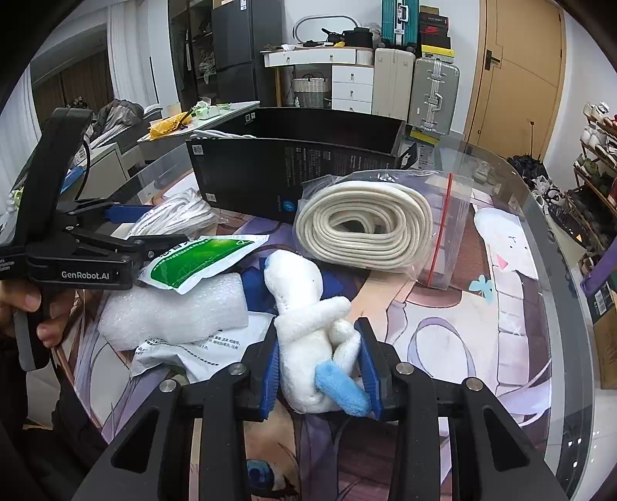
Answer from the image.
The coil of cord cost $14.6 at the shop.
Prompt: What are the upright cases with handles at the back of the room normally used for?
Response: Carrying belongings when travelling

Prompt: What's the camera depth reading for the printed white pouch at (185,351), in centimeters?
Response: 10.7

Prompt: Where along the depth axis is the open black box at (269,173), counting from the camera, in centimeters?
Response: 16.3

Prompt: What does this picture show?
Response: A robotic gripper reaches over a glass-topped table with a rolled white and blue cloth item, an open black box, a bagged coil of pale cord and some packets, in a cluttered room.

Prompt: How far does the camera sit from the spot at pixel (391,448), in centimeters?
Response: 8.7

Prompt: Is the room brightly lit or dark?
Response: Brightly lit

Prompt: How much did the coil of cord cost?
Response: The coil of cord cost $14.6.

